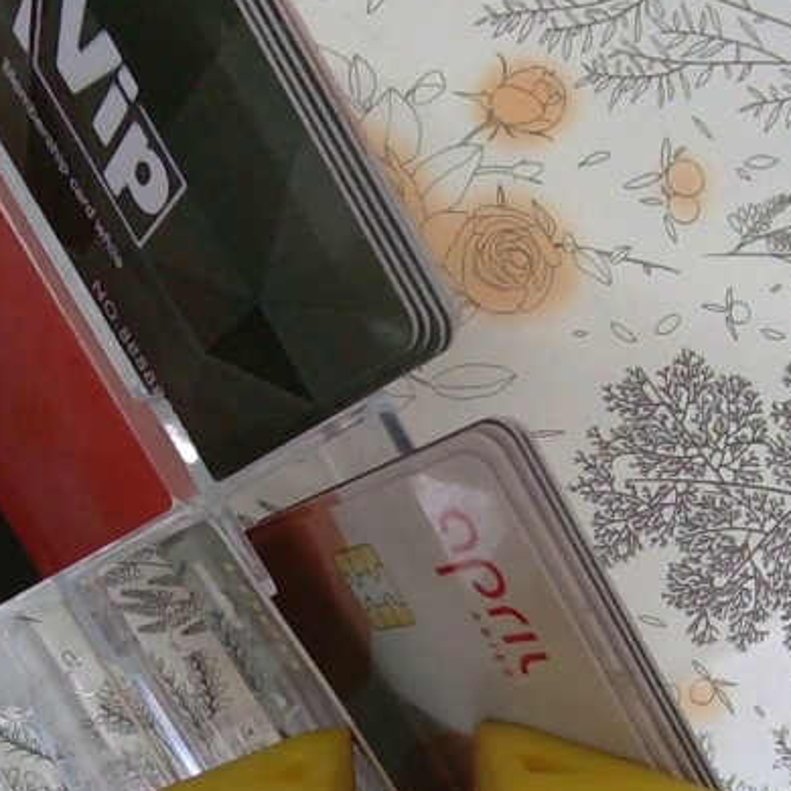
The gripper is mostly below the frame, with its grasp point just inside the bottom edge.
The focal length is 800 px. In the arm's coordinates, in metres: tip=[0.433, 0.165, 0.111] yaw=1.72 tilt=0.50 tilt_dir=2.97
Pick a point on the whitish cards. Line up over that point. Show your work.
Whitish cards: pixel (499, 585)
Where the gripper would land: (408, 750)
Error right in the picture ≈ 0.006 m
Error up in the picture ≈ 0.022 m
Picture right, in the arm's axes = (cos(yaw), sin(yaw)) = (cos(1.72), sin(1.72)) = (-0.149, 0.989)
Picture up, in the arm's axes = (-sin(yaw), cos(yaw)) = (-0.989, -0.149)
Move = error right × picture right + error up × picture up = 0.006 × (-0.149, 0.989) + 0.022 × (-0.989, -0.149) = (-0.023, 0.003) m
New position = tip + move = (0.433, 0.165) + (-0.023, 0.003) = (0.410, 0.168) m
Length of the move = √((-0.023)² + 0.003²) = 0.023 m
Lined up to begin with (within 0.02 m)? 0.023 ≥ 0.02, so no
